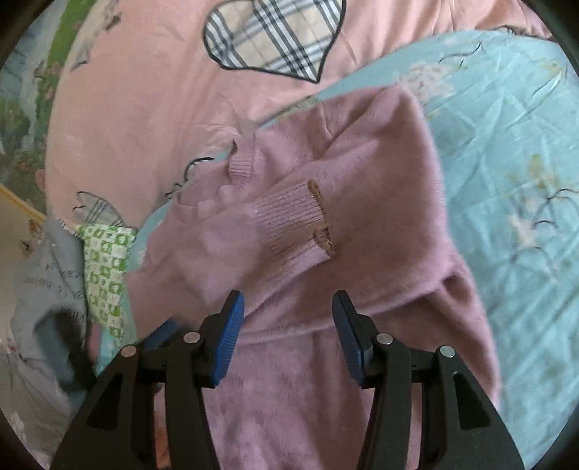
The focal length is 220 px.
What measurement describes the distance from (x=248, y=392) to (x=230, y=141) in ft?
1.14

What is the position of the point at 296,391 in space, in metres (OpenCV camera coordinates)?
(0.008, 0.133, 0.163)

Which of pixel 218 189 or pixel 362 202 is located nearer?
pixel 362 202

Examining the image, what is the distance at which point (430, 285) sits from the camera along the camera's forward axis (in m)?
0.11

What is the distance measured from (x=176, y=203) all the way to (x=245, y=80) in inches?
8.53

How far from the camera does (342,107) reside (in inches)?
7.41

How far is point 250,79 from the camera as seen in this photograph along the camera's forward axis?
0.781ft

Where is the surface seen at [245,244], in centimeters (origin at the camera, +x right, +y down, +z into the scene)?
(-4.2, 0.6, 22.0)

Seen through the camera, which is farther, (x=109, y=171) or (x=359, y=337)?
(x=109, y=171)

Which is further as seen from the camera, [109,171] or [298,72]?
[109,171]

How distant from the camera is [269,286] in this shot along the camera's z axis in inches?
7.30

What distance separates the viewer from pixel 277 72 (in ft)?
0.77

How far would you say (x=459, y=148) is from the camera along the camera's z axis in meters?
0.12

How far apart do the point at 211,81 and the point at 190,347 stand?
12.02 inches

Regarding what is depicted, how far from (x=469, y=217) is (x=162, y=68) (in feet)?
1.21

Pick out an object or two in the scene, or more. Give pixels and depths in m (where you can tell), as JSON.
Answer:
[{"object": "pale turquoise flowered sheet", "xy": [507, 152]}, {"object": "fuzzy mauve knitted sweater", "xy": [362, 296], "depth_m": 0.137}, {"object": "pink heart-patterned quilt", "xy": [138, 108], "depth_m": 0.232}]

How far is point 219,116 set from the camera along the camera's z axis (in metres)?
0.28

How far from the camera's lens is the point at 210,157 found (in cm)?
34.5
